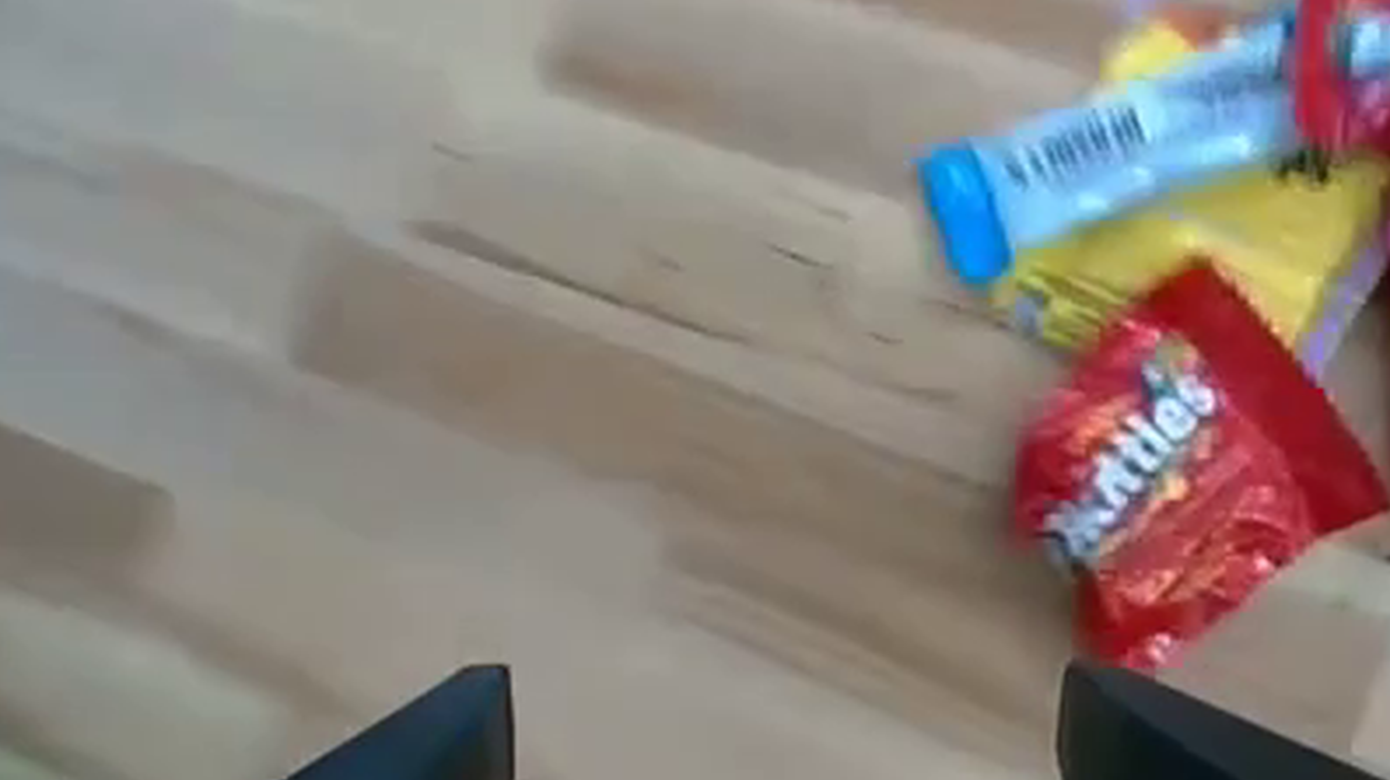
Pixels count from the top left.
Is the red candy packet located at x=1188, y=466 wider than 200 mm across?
no
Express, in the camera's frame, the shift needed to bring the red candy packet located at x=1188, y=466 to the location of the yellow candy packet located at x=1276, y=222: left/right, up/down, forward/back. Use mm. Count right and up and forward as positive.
[19, 56, -3]
